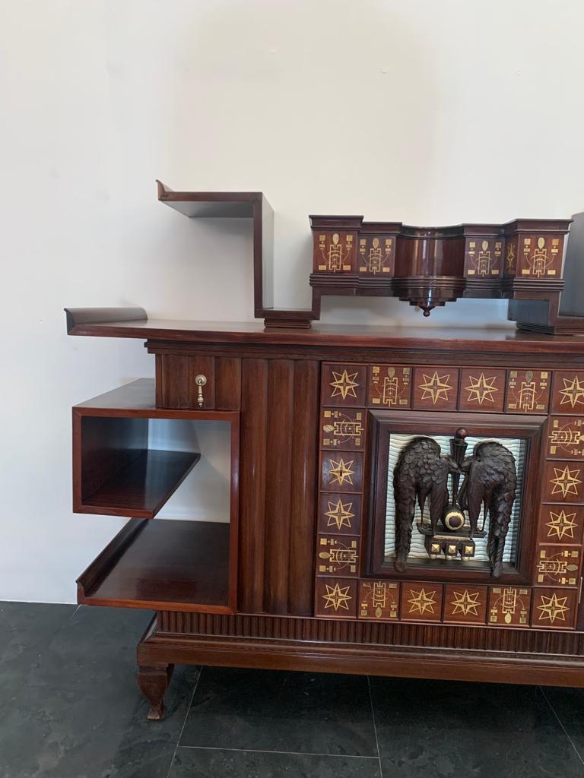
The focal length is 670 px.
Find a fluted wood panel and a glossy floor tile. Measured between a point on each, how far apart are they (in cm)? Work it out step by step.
Fluted wood panel: at (278, 485), depth ≈ 165.5 cm
Glossy floor tile: at (282, 713), depth ≈ 177.4 cm
Difference in the image plane ≈ 62.3 cm
Depth difference = 177.4 − 165.5 = 11.9 cm
Distance = √(difference in the image plane² + depth difference²) = √(62.3² + 11.9²) = 63.4 cm
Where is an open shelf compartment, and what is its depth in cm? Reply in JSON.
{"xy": [143, 484], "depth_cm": 180.0}
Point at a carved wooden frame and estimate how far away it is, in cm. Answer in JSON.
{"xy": [448, 428], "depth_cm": 158.6}
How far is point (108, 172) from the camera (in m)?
2.020
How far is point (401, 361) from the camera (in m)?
1.578
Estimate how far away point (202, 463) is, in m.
2.121
